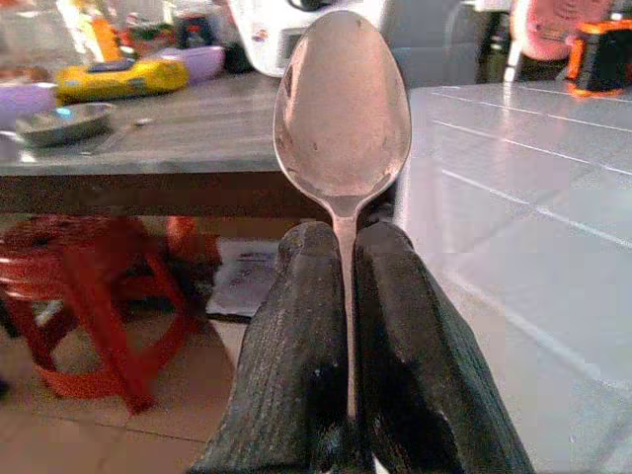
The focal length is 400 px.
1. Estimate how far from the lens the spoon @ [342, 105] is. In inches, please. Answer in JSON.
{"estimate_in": 4.9}
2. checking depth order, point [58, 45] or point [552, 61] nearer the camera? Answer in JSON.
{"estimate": "point [552, 61]"}
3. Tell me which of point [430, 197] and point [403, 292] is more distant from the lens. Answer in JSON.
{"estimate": "point [430, 197]"}
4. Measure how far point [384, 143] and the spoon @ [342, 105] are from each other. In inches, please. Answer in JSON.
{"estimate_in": 0.7}
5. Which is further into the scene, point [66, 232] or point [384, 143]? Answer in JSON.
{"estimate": "point [66, 232]"}
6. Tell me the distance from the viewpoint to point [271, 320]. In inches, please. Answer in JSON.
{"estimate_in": 2.5}
